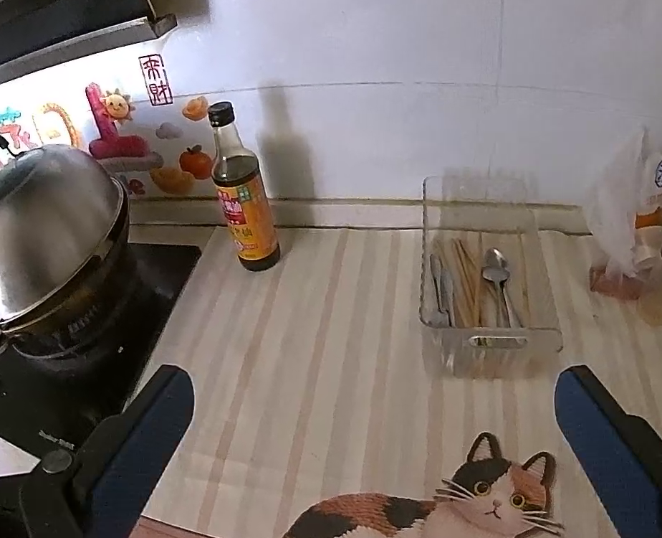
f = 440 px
Q1. how far the surface at (230,257) from the surface at (475,171)
Use cm. Just the number.
A1. 37.3

Q2. how far the surface at (387,399) from the surface at (3,210)
Use cm. Just the number.
A2. 48.2

Q3. how far the surface at (375,214) from the surface at (80,217)
Use cm. Just the number.
A3. 40.4

